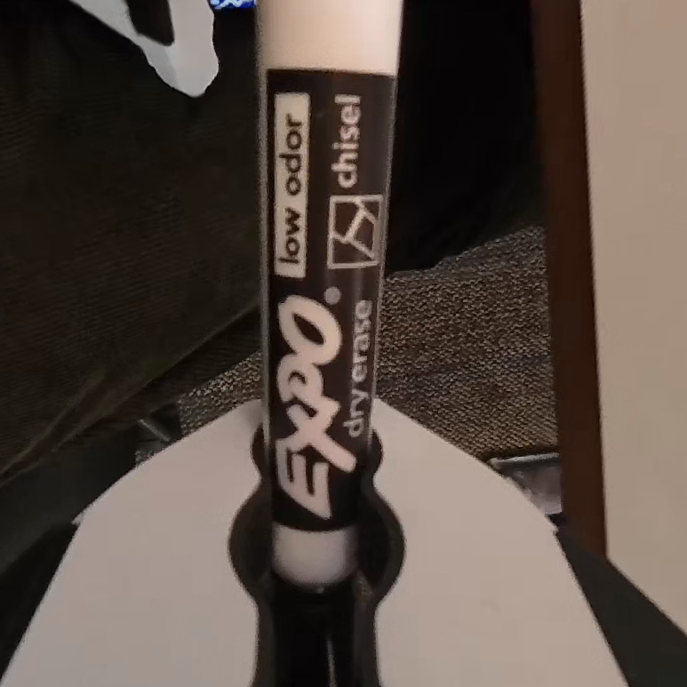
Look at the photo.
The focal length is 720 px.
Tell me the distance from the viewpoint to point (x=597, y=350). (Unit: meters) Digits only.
0.197
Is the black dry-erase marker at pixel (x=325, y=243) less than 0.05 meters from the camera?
No
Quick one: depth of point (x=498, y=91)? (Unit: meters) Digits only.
0.374
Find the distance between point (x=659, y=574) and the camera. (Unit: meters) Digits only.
0.205
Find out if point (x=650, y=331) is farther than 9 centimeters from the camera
Yes
